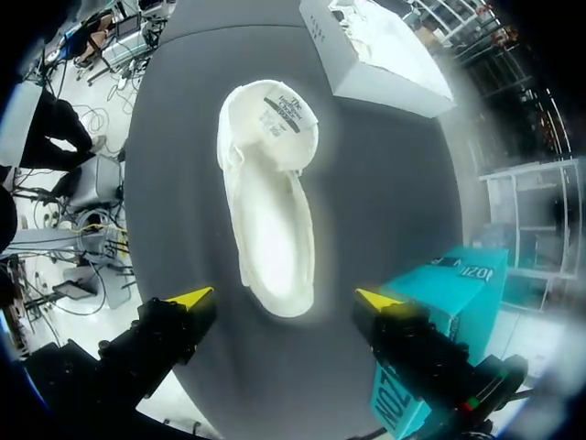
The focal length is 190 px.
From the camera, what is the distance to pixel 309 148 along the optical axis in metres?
0.126

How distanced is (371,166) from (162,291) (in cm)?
39.1

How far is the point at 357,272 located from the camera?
288 mm

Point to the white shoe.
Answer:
(269, 202)

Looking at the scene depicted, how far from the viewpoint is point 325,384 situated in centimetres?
27.9

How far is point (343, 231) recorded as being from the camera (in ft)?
0.934

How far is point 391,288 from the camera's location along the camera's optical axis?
27.2 cm

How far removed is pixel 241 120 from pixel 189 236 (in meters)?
0.179

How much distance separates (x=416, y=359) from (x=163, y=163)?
0.333 metres

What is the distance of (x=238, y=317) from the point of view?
256 mm

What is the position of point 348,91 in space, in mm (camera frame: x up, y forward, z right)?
(231, 271, 108)

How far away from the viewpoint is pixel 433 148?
1.087ft

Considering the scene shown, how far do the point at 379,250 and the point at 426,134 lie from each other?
0.305 m

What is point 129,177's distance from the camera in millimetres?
229

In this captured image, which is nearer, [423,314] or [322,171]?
[423,314]

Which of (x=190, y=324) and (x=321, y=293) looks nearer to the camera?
(x=190, y=324)

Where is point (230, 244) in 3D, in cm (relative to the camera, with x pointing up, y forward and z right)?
(-3.0, 25.6, -7.8)

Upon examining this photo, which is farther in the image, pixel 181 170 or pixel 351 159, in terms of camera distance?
pixel 351 159
